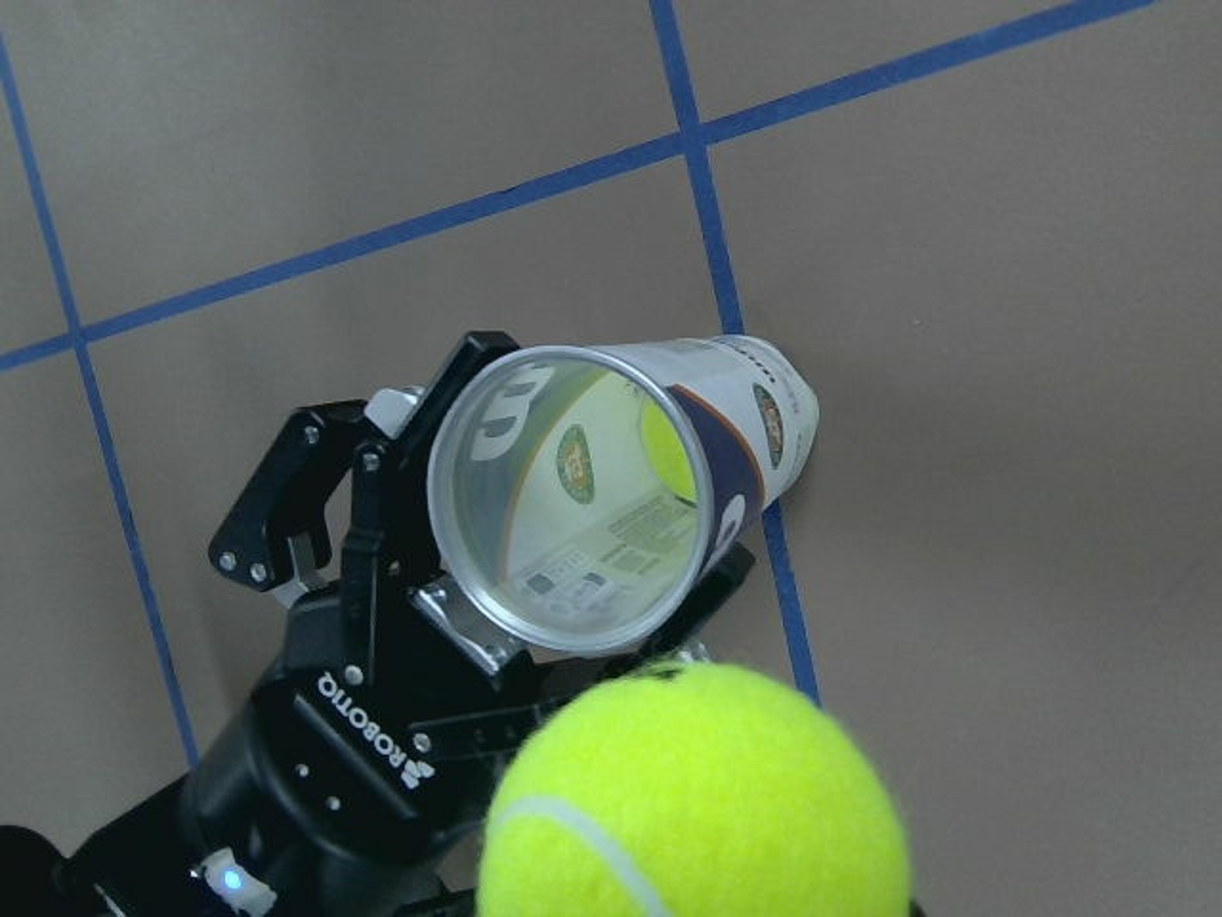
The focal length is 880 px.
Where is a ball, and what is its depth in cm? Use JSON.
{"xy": [690, 791], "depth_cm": 11.2}
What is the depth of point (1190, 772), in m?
0.37
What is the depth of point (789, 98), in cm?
38.1
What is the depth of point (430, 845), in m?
0.23
